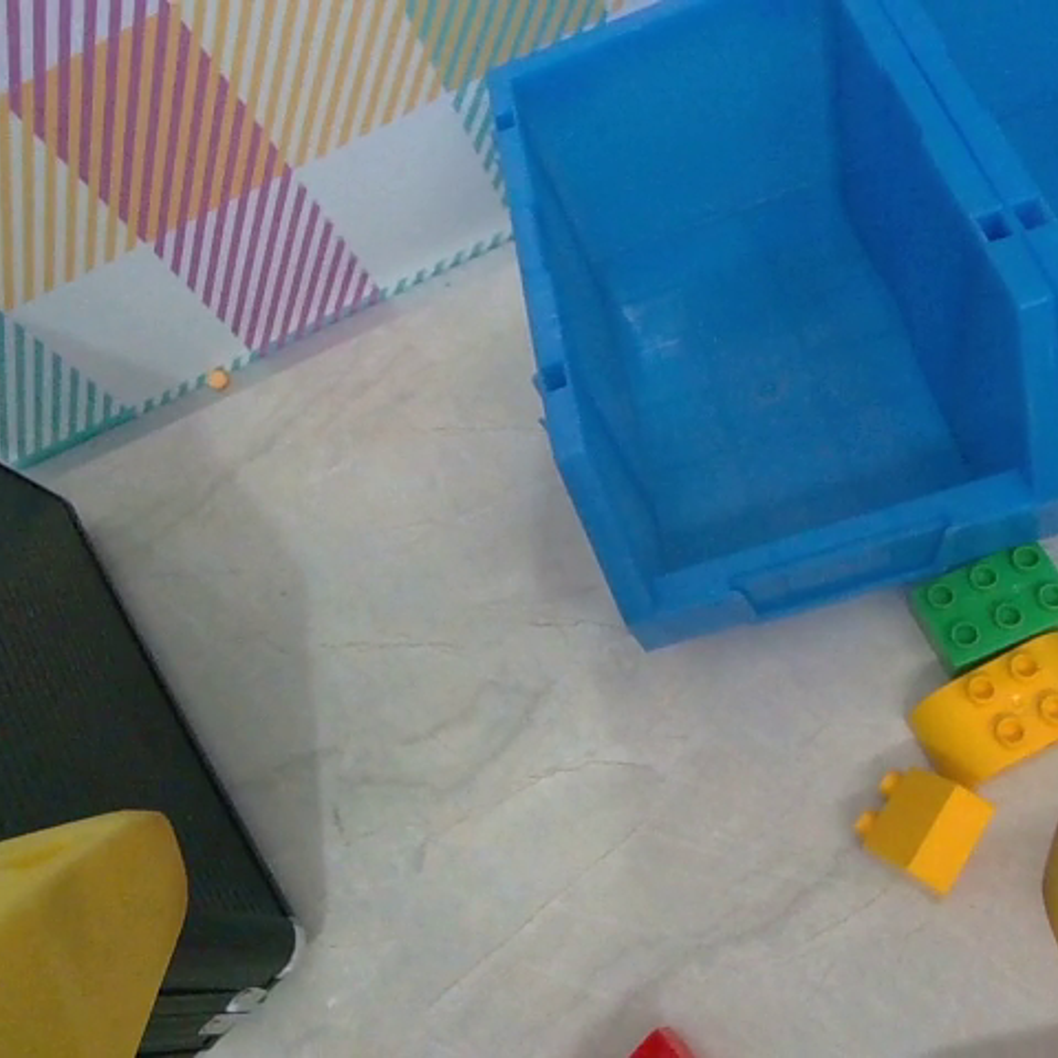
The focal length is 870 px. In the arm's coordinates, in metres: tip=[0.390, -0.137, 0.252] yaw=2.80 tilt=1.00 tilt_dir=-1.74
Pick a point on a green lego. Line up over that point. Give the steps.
Green lego: at (992, 605)
Going straight down, the gripper lands at: (795, 971)
Error right in the image: about 0.084 m
Error up in the image: about 0.113 m
Image right, in the arm's axes = (cos(yaw), sin(yaw)) = (cos(2.80), sin(2.80)) = (-0.942, 0.335)
Image up, in the arm's axes = (-sin(yaw), cos(yaw)) = (-0.335, -0.942)
Move = error right * image right + error up * image up = 0.084 * (-0.942, 0.335) + 0.113 * (-0.335, -0.942) = (-0.117, -0.078) m
Target = tip + move = (0.390, -0.137) + (-0.117, -0.078) = (0.273, -0.215) m
Distance to move = sqrt((-0.117)^2 + (-0.078)^2) = 0.141 m
Lined up before moving (within 0.02 m)? 0.141 >= 0.02, so no
